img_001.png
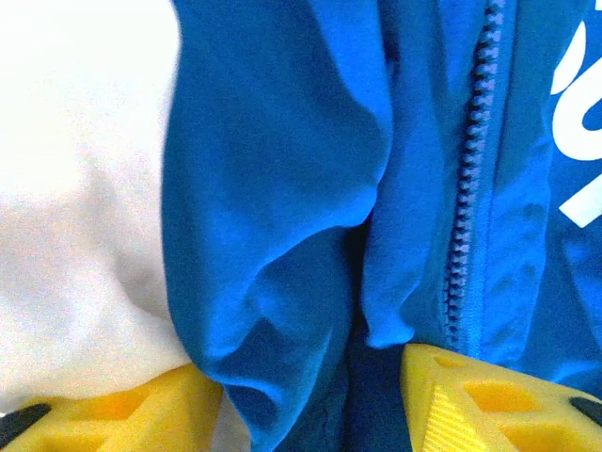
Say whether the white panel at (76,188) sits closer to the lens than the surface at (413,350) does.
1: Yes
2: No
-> 1
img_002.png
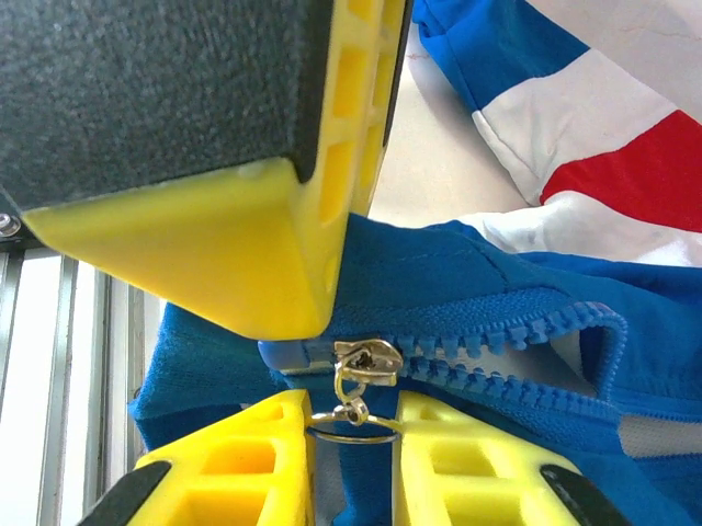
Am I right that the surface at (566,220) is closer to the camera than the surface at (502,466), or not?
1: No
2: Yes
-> 1
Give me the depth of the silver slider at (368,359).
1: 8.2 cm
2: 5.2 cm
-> 1
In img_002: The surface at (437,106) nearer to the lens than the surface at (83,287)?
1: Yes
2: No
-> 2
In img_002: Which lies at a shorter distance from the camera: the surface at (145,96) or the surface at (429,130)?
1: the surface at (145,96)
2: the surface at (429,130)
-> 1
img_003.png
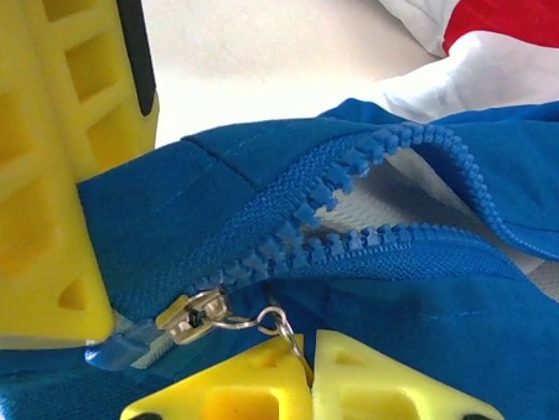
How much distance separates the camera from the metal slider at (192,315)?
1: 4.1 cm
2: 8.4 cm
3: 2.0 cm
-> 2
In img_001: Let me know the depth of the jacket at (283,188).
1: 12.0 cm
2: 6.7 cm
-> 2
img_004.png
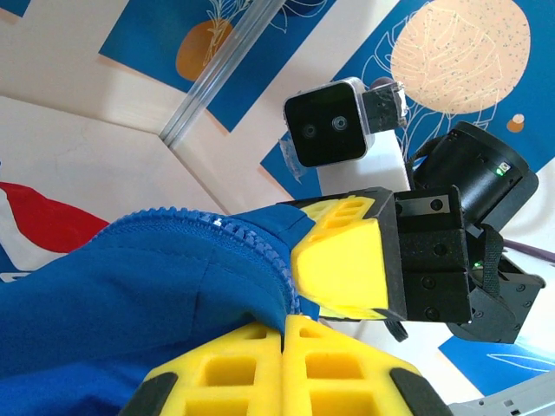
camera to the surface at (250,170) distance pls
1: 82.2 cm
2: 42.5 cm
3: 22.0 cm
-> 1
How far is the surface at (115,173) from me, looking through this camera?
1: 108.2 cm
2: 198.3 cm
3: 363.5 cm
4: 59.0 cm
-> 4
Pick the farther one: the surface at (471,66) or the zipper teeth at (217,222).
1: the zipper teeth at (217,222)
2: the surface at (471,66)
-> 2
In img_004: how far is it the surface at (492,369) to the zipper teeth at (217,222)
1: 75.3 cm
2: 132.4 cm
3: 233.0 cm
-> 1
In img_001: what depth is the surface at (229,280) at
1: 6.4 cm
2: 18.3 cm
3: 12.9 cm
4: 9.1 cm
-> 1
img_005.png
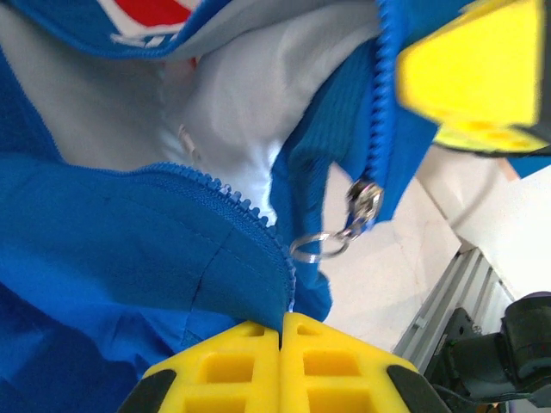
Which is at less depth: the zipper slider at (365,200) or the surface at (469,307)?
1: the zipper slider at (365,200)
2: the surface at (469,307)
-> 1
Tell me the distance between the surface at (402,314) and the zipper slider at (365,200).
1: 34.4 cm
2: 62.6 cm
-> 1
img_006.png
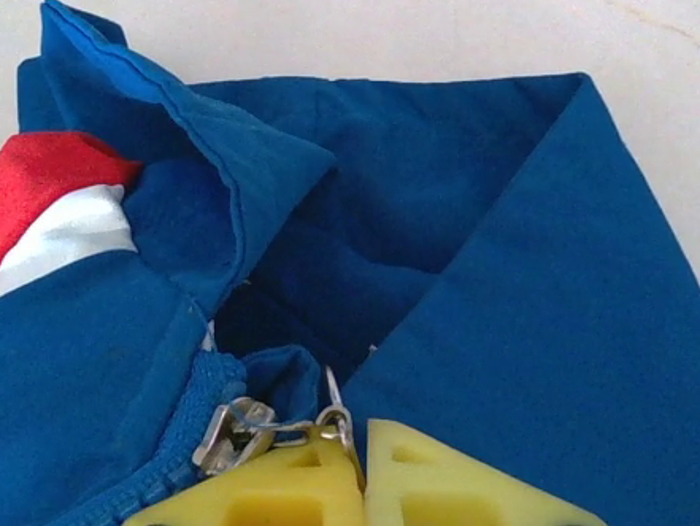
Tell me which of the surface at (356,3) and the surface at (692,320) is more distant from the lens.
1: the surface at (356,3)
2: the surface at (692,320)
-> 1
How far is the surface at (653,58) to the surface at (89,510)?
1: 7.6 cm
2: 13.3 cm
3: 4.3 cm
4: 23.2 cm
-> 4
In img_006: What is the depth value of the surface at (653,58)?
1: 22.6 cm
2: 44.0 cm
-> 1
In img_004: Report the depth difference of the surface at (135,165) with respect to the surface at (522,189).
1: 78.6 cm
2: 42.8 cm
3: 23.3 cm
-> 2
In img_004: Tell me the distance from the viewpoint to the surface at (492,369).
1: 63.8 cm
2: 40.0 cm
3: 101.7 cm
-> 1
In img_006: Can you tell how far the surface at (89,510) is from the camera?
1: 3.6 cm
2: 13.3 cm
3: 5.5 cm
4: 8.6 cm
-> 4
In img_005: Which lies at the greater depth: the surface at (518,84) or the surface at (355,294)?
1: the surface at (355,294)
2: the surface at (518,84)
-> 1
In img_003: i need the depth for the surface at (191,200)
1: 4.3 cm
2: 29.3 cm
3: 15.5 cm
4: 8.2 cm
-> 4
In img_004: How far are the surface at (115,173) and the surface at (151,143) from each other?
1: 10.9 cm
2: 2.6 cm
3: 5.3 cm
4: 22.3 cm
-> 4
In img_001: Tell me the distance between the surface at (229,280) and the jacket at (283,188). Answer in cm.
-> 1.9 cm
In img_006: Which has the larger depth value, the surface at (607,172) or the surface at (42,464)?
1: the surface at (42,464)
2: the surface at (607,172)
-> 2
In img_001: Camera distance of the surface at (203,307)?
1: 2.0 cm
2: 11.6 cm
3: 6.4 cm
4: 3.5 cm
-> 3
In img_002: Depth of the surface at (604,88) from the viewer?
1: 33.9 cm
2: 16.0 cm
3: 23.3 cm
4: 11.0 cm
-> 1
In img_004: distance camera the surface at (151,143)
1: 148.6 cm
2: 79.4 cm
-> 2
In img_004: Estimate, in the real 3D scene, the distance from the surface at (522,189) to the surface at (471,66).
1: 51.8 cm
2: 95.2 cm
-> 1
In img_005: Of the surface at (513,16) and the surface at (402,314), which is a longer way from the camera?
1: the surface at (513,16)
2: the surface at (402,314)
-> 2
